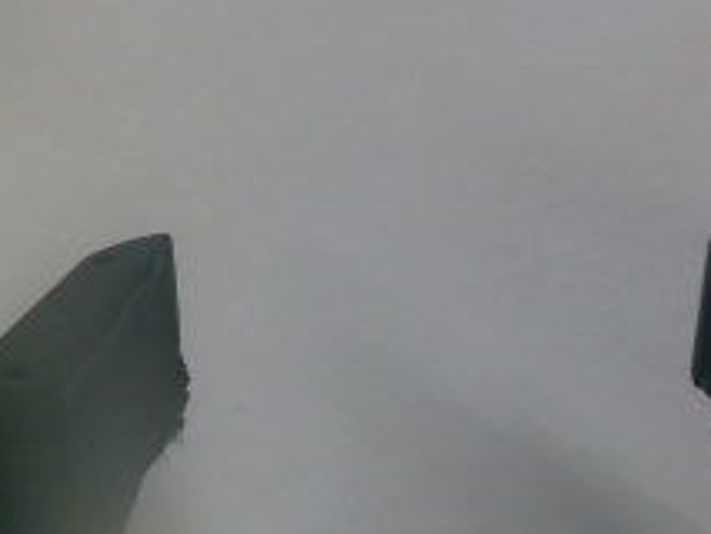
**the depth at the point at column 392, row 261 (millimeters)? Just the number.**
171

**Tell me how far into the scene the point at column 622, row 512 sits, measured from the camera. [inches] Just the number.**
5.2

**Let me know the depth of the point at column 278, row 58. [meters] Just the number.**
0.221

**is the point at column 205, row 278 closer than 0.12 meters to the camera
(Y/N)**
N.

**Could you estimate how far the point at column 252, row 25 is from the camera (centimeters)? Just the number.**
23.3

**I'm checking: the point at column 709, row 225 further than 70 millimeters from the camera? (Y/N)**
Y.

